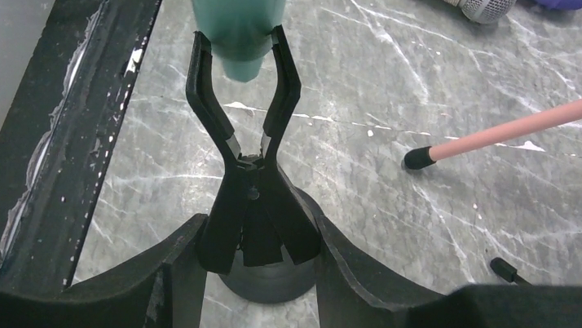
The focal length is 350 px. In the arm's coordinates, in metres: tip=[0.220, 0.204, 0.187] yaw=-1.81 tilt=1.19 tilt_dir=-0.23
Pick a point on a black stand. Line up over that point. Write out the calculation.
Black stand: pixel (257, 247)
Going straight down, the gripper lands at: (260, 225)
Error right in the picture ≈ 0.000 m
Error up in the picture ≈ -0.011 m
Picture right, in the arm's axes = (cos(yaw), sin(yaw)) = (cos(-1.81), sin(-1.81)) = (-0.237, -0.972)
Picture up, in the arm's axes = (-sin(yaw), cos(yaw)) = (0.972, -0.237)
Move = error right × picture right + error up × picture up = 0.000 × (-0.237, -0.972) + (-0.011) × (0.972, -0.237) = (-0.011, 0.003) m
Goal = tip + move = (0.220, 0.204) + (-0.011, 0.003) = (0.209, 0.207) m
Length of the move = √((-0.011)² + 0.003²) = 0.011 m
Lined up before the move (within 0.02 m)? 0.011 < 0.02, so yes
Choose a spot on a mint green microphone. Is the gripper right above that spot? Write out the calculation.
Mint green microphone: pixel (238, 11)
Going straight down, the gripper lands at: (260, 225)
Error right in the picture ≈ -0.004 m
Error up in the picture ≈ 0.047 m
Picture right, in the arm's axes = (cos(yaw), sin(yaw)) = (cos(-1.81), sin(-1.81)) = (-0.237, -0.972)
Picture up, in the arm's axes = (-sin(yaw), cos(yaw)) = (0.972, -0.237)
Move = error right × picture right + error up × picture up = -0.004 × (-0.237, -0.972) + 0.047 × (0.972, -0.237) = (0.047, -0.007) m
Goal = tip + move = (0.220, 0.204) + (0.047, -0.007) = (0.267, 0.197) m
Length of the move = √(0.047² + (-0.007)²) = 0.048 m
Lined up (within 0.02 m)? 0.048 ≥ 0.02, so no
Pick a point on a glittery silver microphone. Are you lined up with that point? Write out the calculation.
Glittery silver microphone: pixel (482, 5)
Going straight down, the gripper lands at: (260, 225)
Error right in the picture ≈ 0.221 m
Error up in the picture ≈ 0.262 m
Picture right, in the arm's axes = (cos(yaw), sin(yaw)) = (cos(-1.81), sin(-1.81)) = (-0.237, -0.972)
Picture up, in the arm's axes = (-sin(yaw), cos(yaw)) = (0.972, -0.237)
Move = error right × picture right + error up × picture up = 0.221 × (-0.237, -0.972) + 0.262 × (0.972, -0.237) = (0.202, -0.277) m
Goal = tip + move = (0.220, 0.204) + (0.202, -0.277) = (0.422, -0.073) m
Length of the move = √(0.202² + (-0.277)²) = 0.343 m
Lined up (within 0.02 m)? 0.343 ≥ 0.02, so no
